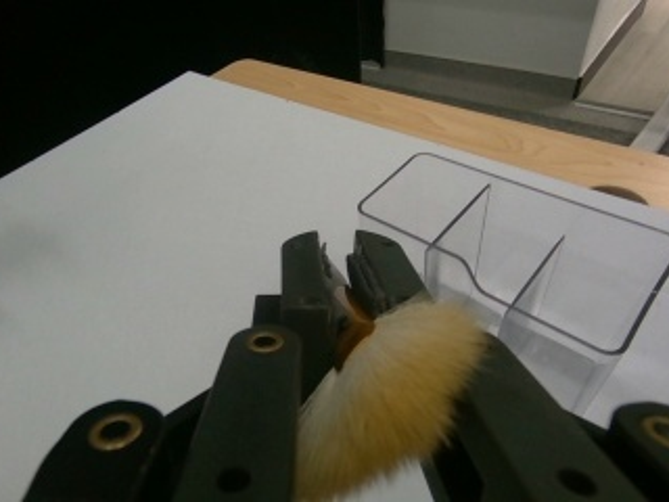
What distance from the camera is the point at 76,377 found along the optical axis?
30.1 centimetres

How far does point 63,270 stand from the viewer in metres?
0.38

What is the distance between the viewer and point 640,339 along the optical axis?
28.4 cm

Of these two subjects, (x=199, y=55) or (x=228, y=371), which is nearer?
(x=228, y=371)

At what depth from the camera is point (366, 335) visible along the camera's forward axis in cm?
8.5

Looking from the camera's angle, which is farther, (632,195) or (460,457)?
(632,195)

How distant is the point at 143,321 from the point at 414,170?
0.732ft

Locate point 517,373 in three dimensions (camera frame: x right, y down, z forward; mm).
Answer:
(27, 18, 70)

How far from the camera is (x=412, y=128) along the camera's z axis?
507 millimetres

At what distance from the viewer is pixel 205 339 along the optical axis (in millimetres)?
312

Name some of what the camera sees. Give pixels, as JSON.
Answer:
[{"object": "clear box", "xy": [529, 260]}]

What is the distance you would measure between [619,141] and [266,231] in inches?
59.64

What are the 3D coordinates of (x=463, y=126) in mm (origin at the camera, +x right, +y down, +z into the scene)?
(136, -133, 500)

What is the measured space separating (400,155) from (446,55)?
65.09 inches

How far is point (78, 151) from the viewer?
1.688 ft

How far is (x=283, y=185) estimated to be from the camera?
42.6cm

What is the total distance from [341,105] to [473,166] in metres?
0.21

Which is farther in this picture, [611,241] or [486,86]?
[486,86]
